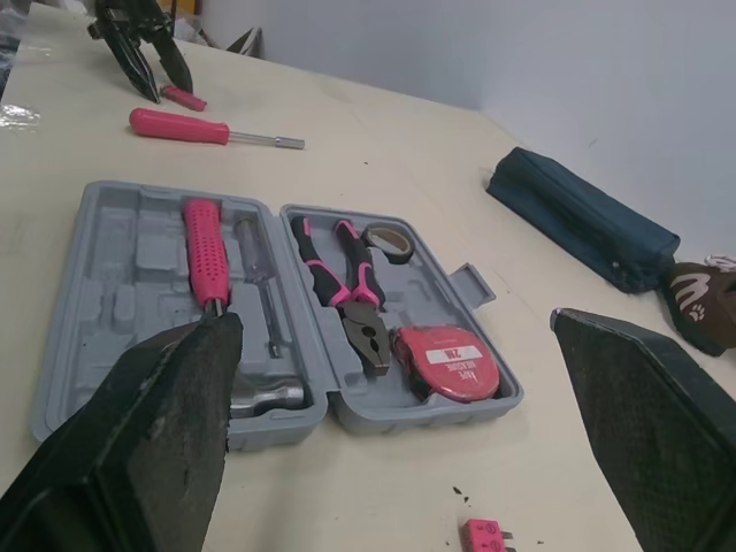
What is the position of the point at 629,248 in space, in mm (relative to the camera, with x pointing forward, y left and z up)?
(516, -293, 35)

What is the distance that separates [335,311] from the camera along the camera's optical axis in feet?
0.94

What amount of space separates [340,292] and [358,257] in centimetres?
5.0

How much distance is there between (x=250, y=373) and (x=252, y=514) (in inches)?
2.60

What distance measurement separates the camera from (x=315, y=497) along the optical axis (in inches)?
8.22

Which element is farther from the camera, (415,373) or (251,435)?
(415,373)

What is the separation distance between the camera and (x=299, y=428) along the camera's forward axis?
0.21m

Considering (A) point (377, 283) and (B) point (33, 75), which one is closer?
(A) point (377, 283)

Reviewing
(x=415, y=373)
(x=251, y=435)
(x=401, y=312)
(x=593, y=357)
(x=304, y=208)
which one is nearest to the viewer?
(x=593, y=357)

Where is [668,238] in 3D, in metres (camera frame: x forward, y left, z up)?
(0.584, -0.383, 0.053)

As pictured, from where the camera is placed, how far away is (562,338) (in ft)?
0.32

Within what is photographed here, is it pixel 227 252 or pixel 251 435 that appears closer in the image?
pixel 251 435

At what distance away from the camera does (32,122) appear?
14.57 inches

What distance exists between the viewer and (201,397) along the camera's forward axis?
74mm

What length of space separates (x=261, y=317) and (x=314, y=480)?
3.65 inches

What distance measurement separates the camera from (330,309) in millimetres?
285

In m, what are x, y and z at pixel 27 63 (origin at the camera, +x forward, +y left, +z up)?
(0.448, 0.346, 0.216)

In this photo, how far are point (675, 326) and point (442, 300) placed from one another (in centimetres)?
32.1

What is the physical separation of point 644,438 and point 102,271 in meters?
0.27

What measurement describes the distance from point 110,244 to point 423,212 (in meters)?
0.32

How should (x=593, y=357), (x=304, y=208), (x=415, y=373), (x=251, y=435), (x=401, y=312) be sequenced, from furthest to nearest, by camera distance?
(x=304, y=208) > (x=401, y=312) > (x=415, y=373) > (x=251, y=435) > (x=593, y=357)

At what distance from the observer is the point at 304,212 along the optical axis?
0.36m

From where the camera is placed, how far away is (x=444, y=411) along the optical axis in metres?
0.25
